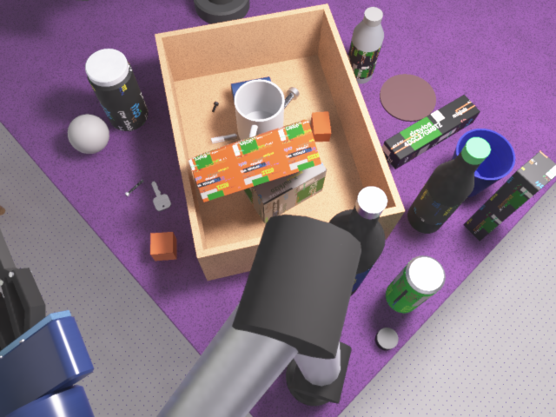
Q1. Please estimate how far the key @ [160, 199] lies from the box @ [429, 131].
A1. 47.5 cm

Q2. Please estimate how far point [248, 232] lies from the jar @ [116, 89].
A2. 30.8 cm

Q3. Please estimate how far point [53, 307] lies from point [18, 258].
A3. 21.0 cm

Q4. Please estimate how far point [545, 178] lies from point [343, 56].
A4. 36.1 cm

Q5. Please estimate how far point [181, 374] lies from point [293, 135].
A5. 103.6 cm

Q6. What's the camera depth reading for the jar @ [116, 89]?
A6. 77.9 cm

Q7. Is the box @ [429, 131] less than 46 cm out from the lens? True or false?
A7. False

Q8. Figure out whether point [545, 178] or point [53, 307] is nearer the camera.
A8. Point [545, 178]

